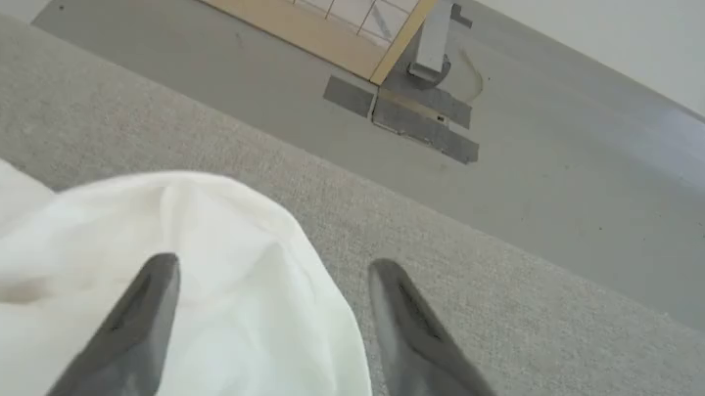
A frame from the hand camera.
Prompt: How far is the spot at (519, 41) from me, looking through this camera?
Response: 86.3 centimetres

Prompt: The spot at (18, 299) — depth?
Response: 12.0 centimetres

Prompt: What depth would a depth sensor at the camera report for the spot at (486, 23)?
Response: 84.5 centimetres

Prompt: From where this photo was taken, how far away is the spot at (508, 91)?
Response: 89.0 centimetres

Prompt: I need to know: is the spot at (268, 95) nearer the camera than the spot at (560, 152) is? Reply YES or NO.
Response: YES

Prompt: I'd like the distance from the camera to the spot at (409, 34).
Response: 68.0 centimetres

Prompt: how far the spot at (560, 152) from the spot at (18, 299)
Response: 87.3 centimetres

